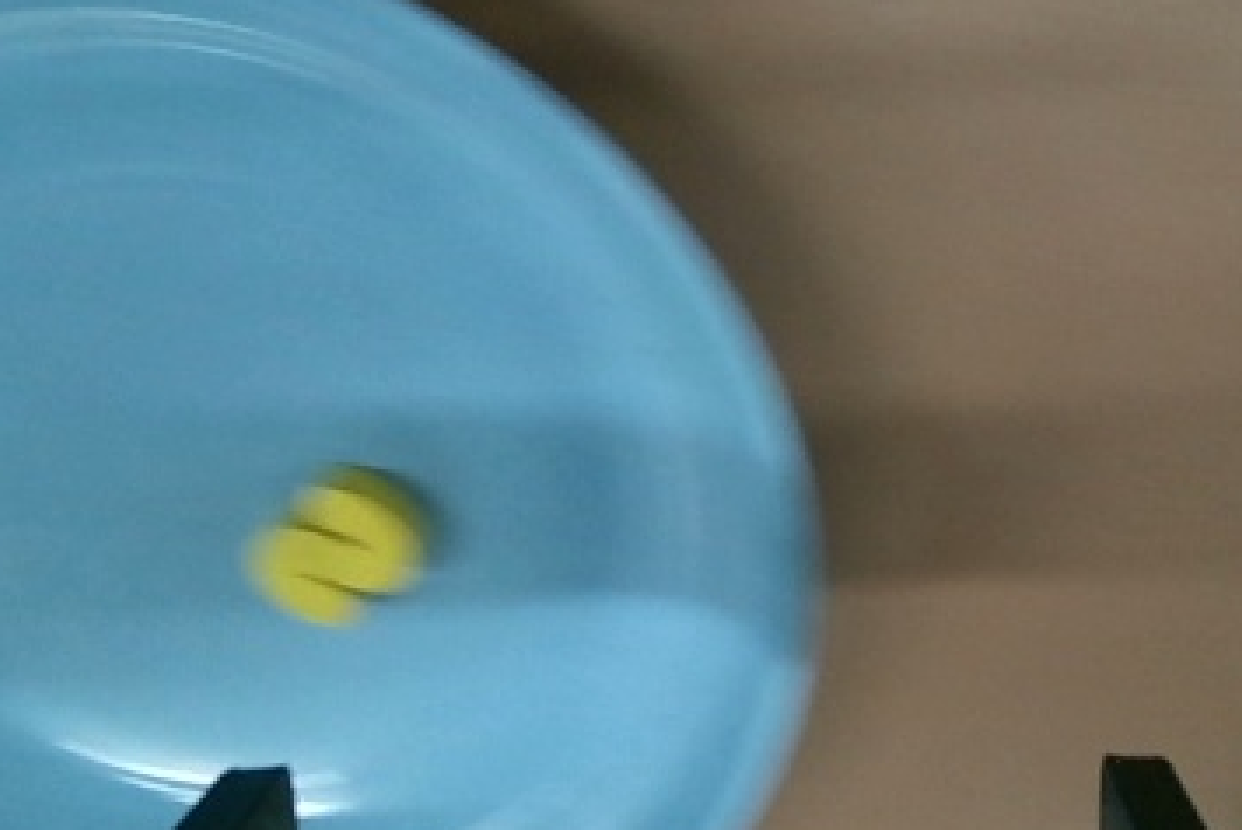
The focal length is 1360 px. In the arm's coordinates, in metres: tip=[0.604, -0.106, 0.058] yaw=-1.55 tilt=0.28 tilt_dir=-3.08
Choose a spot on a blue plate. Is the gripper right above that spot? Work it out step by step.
Blue plate: at (85, 225)
Going straight down, the gripper lands at: (721, 548)
Gap right in the image: about -0.093 m
Gap up in the image: about 0.054 m
Image right, in the arm's axes = (cos(yaw), sin(yaw)) = (cos(-1.55), sin(-1.55)) = (0.021, -1.000)
Image up, in the arm's axes = (-sin(yaw), cos(yaw)) = (1.000, 0.021)
Move = gap right * image right + gap up * image up = -0.093 * (0.021, -1.000) + 0.054 * (1.000, 0.021) = (0.052, 0.094) m
Goal = tip + move = (0.604, -0.106) + (0.052, 0.094) = (0.656, -0.012) m
Distance to move = sqrt(0.052^2 + 0.094^2) = 0.107 m
Lined up (within 0.02 m)? 0.107 >= 0.02, so no
